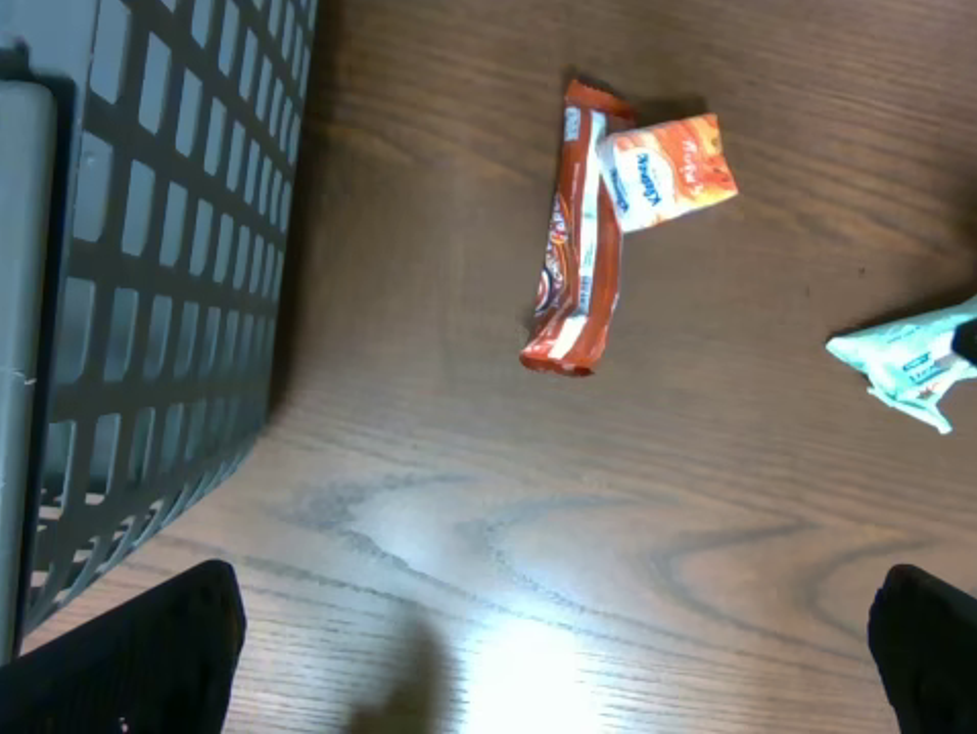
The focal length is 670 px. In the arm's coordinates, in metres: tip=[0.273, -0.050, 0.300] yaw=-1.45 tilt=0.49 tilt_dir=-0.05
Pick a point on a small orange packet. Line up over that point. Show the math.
Small orange packet: pixel (581, 260)
Spot straight below the gripper: (503, 434)
Gap right in the picture ≈ 0.041 m
Gap up in the picture ≈ 0.101 m
Picture right, in the arm's axes = (cos(yaw), sin(yaw)) = (cos(-1.45), sin(-1.45)) = (0.121, -0.993)
Picture up, in the arm's axes = (-sin(yaw), cos(yaw)) = (0.993, 0.121)
Move = gap right × picture right + gap up × picture up = 0.041 × (0.121, -0.993) + 0.101 × (0.993, 0.121) = (0.105, -0.028) m
Target = tip + move = (0.273, -0.050) + (0.105, -0.028) = (0.378, -0.078) m
Length of the move = √(0.105² + (-0.028)²) = 0.109 m
Lined up already (within 0.02 m)? 0.109 ≥ 0.02, so no
